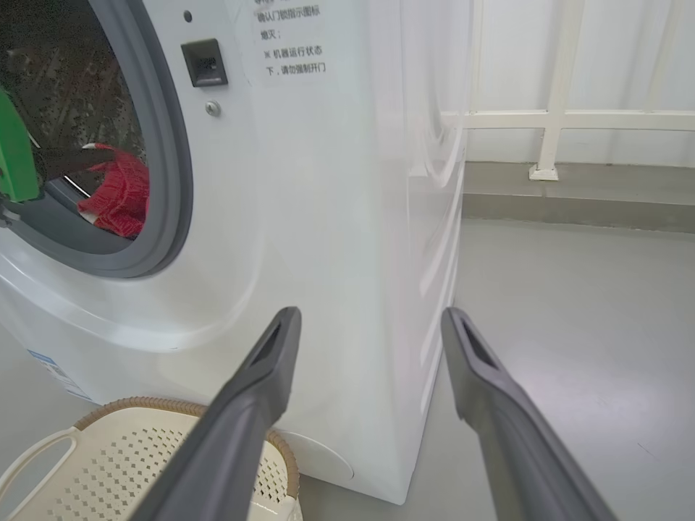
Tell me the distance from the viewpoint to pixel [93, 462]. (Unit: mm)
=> 404 millimetres
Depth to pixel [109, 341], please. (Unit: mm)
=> 387 millimetres
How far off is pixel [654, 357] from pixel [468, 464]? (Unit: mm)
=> 367 millimetres
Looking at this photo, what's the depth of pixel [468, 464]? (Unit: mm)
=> 432 millimetres
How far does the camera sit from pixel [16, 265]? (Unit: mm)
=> 406 millimetres
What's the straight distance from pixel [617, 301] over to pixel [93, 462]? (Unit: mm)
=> 870 millimetres
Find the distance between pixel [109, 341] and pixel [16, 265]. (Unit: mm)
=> 146 millimetres
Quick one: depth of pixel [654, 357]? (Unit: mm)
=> 529 millimetres
